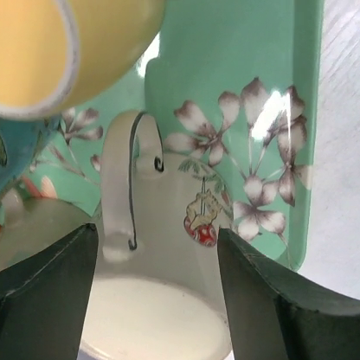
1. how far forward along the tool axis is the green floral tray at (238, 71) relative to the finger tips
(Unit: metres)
About 0.105 metres.
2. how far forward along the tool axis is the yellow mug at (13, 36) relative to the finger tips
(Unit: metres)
About 0.023 metres.
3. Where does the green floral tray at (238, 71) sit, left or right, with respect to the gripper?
For the green floral tray at (238, 71), it's right.
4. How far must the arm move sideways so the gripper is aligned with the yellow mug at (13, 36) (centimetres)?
Just about 4.3 centimetres left.
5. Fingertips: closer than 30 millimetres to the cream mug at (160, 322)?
Nope
